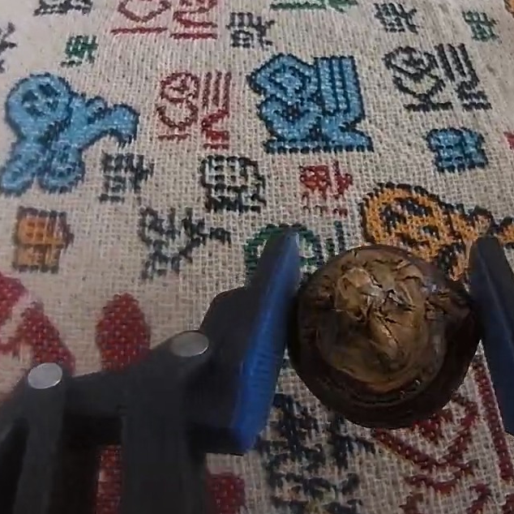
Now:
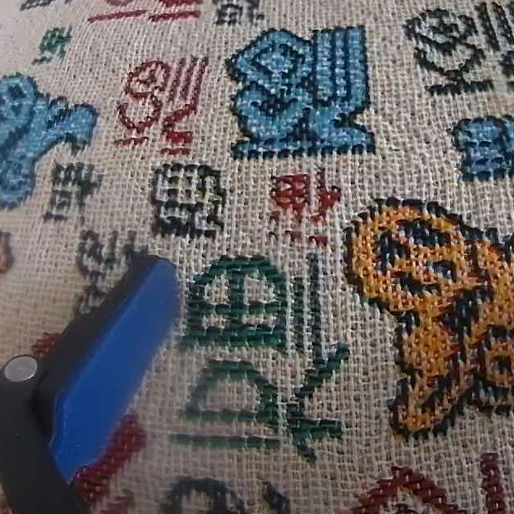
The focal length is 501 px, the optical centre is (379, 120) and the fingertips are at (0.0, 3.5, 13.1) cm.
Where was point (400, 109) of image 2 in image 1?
[387, 120]
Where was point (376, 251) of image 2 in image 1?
[383, 219]
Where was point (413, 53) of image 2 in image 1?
[392, 80]
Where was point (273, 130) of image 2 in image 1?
[294, 132]
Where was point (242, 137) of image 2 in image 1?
[270, 137]
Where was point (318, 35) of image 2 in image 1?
[318, 61]
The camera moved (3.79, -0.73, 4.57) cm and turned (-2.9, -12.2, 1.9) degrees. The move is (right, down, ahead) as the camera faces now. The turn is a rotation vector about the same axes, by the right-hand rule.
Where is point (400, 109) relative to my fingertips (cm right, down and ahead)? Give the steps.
Match in image 1: (387, 120)
Lens distortion: small
Corrected for the turn = (387, 120) rotated by (2.9, 12.2, -1.9) degrees = (495, 92)
Disparity in x = 495 - 400 = 95 px
Pixels from centre = 495 - 379 = 116 px
Depth = (focal length · move right - pixels from centre · move ahead) / disparity = (501 · 3.79 - 116 · 4.57) / 95 = (1898.79 - 530.12) / 95 = 1368.67 / 95 = 14.4 cm
Right of the camera = (x - centre x) · depth / focal length = (400 - 379) · 14.4 / 501 = 0.6 cm
Down from the camera = (y - centre y) · depth / focal length = (109 - 120) · 14.4 / 501 = -0.3 cm
From the fingertips = (right, down, depth) - fingertips = (0.6, -0.3, 14.4) - (0.0, 3.5, 13.1) = (0.6, -3.8, 1.3) cm
Would closing now pinch that exact spot? no
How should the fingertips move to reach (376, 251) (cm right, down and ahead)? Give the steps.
Match in image 1: (383, 219)
Lens distortion: small
Corrected for the turn = (383, 219) rotated by (2.9, 12.2, -1.9) degrees = (494, 193)
Disparity in x = 494 - 376 = 118 px
Pixels from centre = 494 - 379 = 115 px
Depth = (focal length · move right - pixels from centre · move ahead) / disparity = (501 · 3.79 - 115 · 4.57) / 118 = (1898.79 - 525.55) / 118 = 1373.24 / 118 = 11.6 cm
Right of the camera = (x - centre x) · depth / focal length = (376 - 379) · 11.6 / 501 = -0.1 cm
Down from the camera = (y - centre y) · depth / focal length = (251 - 120) · 11.6 / 501 = 3.0 cm
From the fingertips = (right, down, depth) - fingertips = (-0.1, 3.0, 11.6) - (0.0, 3.5, 13.1) = (-0.1, -0.5, -1.5) cm
Would closing now pinch that exact spot? yes
